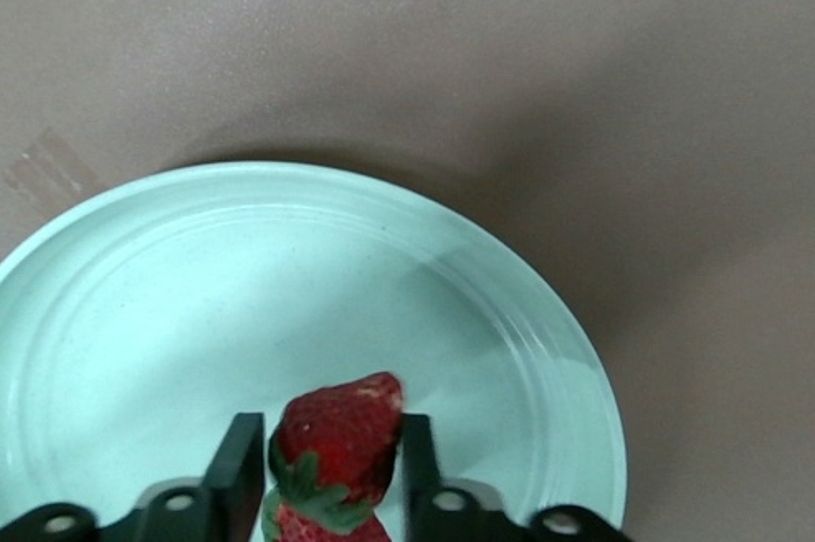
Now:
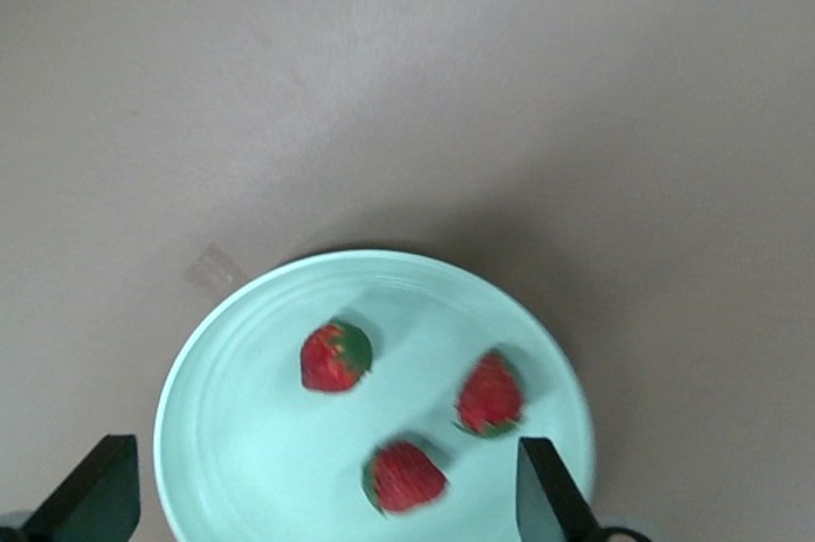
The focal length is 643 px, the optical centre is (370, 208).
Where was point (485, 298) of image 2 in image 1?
[486, 261]
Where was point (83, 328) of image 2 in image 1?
out of view
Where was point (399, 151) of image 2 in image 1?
[370, 1]
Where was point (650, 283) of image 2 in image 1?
[742, 259]
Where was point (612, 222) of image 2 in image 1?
[703, 157]
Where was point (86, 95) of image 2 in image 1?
out of view
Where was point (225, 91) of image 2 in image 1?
out of view
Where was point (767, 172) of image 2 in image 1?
out of view
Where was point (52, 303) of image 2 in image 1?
out of view
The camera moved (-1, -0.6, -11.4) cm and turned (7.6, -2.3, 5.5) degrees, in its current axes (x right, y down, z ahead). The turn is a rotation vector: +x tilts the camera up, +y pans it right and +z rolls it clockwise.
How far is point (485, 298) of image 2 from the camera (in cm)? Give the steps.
Match in image 1: (486, 261)
Lens distortion: small
Corrected for the turn = (486, 261) rotated by (-7.6, 2.3, -5.5) degrees = (524, 336)
Parallax in x = 524 - 485 = 39 px
Pixels from centre = 524 - 370 = 154 px
Depth = (focal length × move right - pixels from centre × move ahead) / parallax = (643 × (-1) - 154 × (-11.4)) / 39 = (-643 - (-1755.6)) / 39 = 1112.6 / 39 = 28.5 cm
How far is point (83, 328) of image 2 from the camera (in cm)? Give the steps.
Match in image 1: out of view, so can't triangulate
Depth ≈ 30.9 cm
